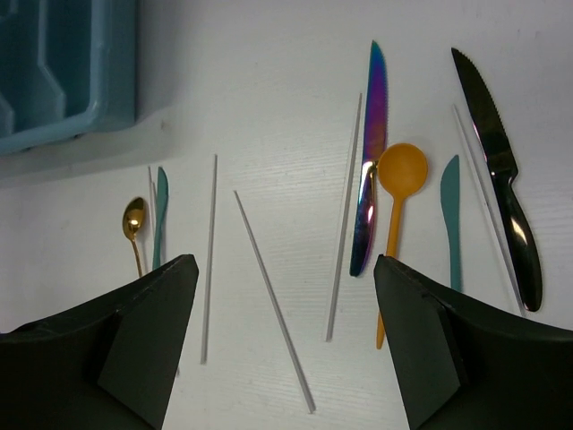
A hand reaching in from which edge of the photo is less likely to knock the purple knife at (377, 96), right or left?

left

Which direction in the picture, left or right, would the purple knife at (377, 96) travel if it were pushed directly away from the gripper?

right

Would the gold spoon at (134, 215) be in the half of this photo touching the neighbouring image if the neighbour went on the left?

yes

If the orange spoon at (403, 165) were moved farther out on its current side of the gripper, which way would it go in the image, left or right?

right

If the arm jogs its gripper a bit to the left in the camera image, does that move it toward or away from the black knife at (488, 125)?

away from

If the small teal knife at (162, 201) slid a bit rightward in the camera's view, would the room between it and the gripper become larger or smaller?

smaller

